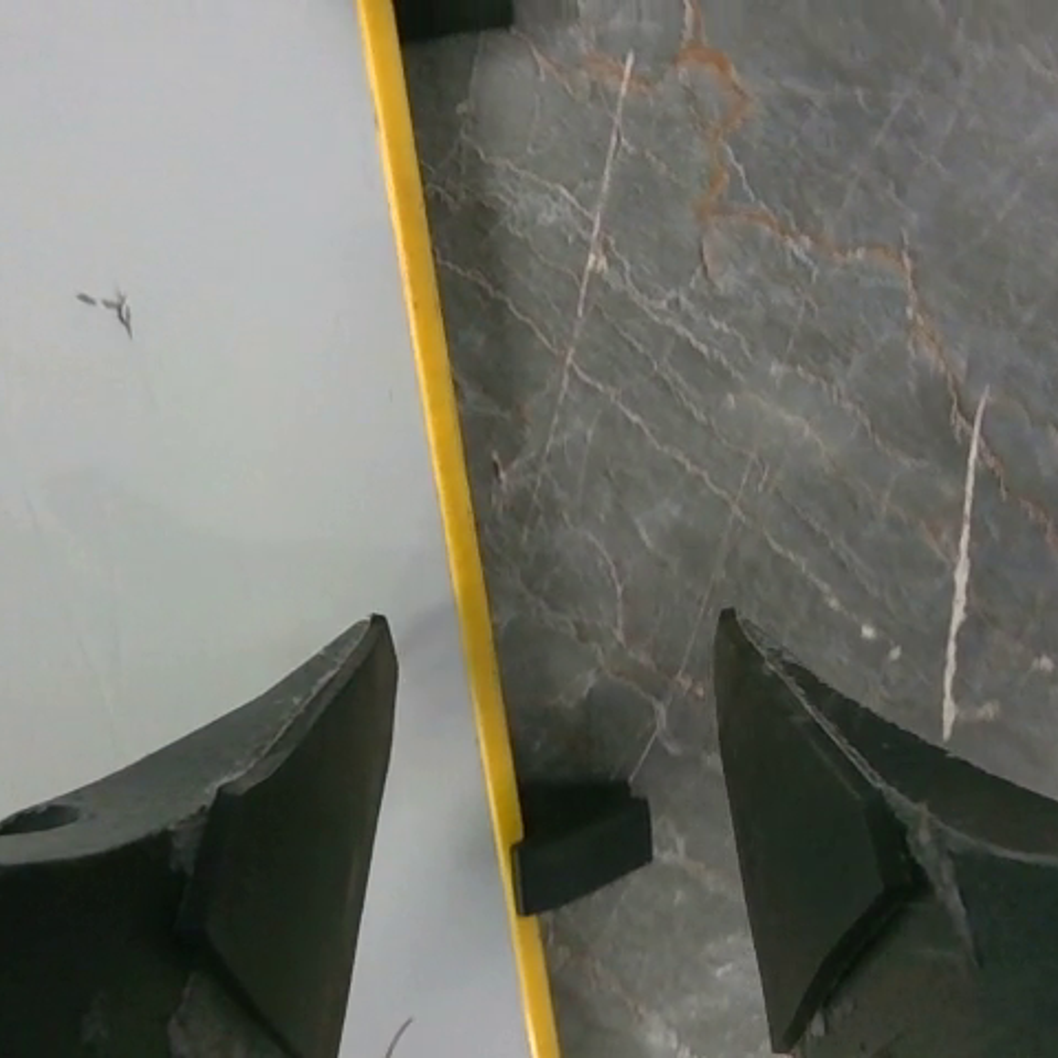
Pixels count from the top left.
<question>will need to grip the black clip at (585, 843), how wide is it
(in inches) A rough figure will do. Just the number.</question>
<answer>1</answer>
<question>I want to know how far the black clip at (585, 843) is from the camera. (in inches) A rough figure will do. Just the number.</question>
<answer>7</answer>
